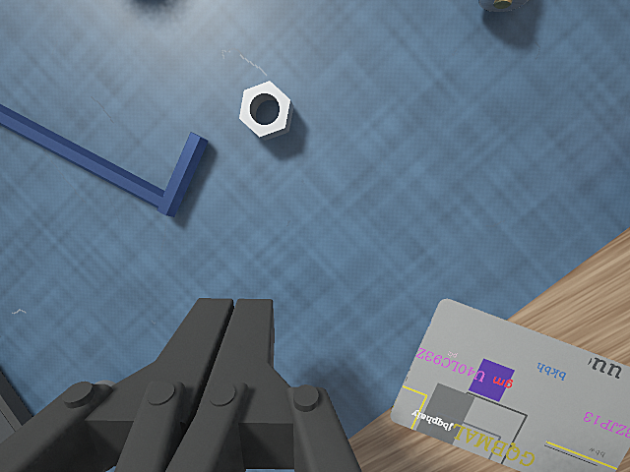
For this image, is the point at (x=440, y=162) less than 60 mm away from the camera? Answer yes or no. no
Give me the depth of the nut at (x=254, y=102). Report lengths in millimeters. Around 115 mm.
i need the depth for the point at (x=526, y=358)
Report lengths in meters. That's 0.123 m.
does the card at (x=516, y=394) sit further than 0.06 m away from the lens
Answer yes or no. yes
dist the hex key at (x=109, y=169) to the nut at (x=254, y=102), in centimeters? Approximately 5.9 cm.
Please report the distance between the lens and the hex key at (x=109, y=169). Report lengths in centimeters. Its depth is about 12.1 cm.
